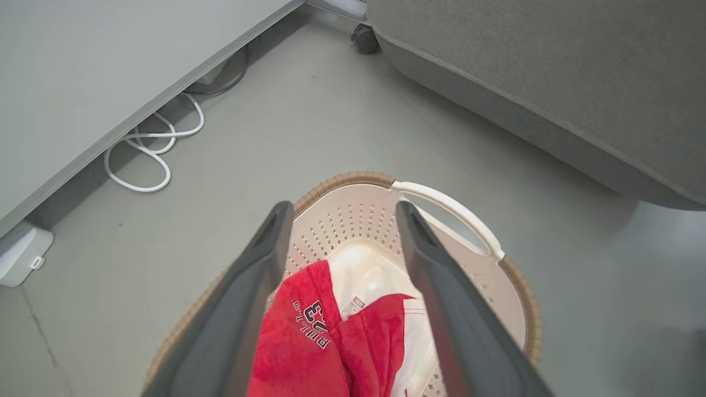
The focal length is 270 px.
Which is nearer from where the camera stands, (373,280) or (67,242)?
(373,280)

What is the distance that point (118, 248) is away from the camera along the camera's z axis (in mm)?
401

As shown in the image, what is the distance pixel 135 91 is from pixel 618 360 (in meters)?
0.76

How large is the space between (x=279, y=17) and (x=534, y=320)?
632 mm

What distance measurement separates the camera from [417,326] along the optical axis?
1.067 feet

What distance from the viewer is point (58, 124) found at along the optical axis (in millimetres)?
343

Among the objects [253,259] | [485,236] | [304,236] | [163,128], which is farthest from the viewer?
[163,128]

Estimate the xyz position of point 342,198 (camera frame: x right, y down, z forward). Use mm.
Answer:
(-10, 9, 280)

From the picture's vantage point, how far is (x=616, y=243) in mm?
374

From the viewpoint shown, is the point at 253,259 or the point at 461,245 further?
the point at 461,245

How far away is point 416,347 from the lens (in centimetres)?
31.3

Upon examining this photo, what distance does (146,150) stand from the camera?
47.1 cm

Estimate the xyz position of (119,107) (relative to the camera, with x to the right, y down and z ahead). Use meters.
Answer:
(-0.351, -0.124, 0.395)

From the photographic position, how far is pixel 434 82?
0.44m

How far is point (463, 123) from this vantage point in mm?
484

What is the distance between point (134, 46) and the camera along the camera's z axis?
36.8 cm

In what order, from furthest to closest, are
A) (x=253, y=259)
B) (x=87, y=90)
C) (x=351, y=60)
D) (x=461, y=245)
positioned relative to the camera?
(x=351, y=60) > (x=87, y=90) > (x=461, y=245) > (x=253, y=259)

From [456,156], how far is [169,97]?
0.49 meters

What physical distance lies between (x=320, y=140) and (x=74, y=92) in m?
0.34

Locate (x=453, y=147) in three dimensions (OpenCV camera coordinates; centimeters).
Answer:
(17.5, -7.3, 46.2)

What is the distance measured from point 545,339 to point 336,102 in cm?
48.6

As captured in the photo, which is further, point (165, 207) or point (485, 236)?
point (165, 207)

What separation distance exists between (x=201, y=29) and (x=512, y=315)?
56.7cm
